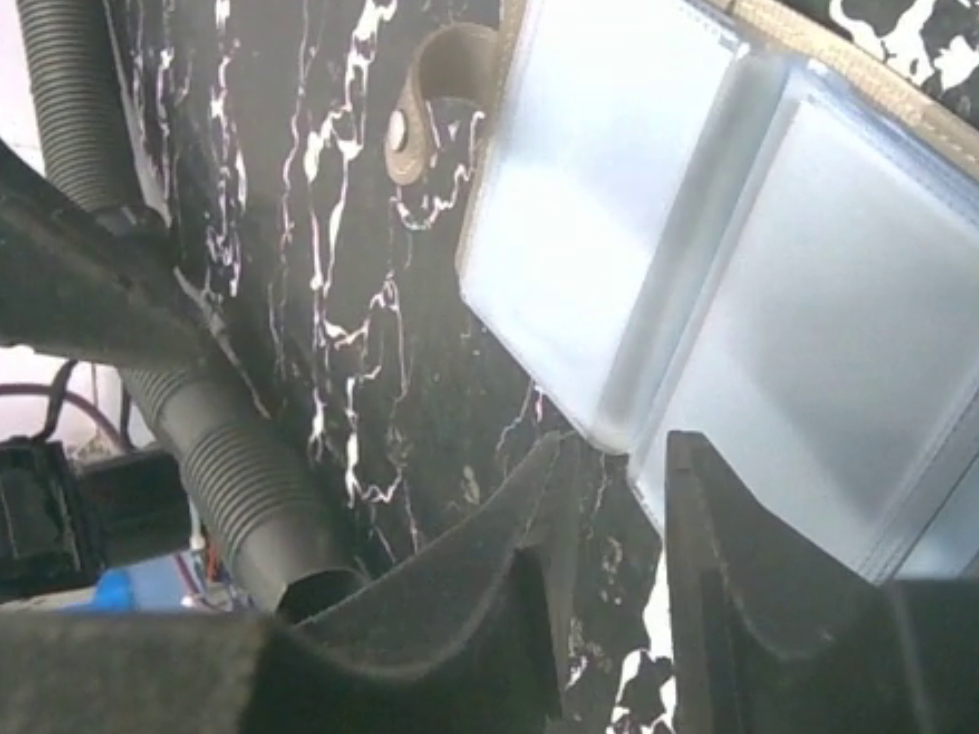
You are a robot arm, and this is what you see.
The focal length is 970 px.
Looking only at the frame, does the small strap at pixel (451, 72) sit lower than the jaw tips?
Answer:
no
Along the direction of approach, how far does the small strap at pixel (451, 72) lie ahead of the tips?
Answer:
approximately 0.107 metres
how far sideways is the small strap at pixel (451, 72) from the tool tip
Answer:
0.038 metres to the left
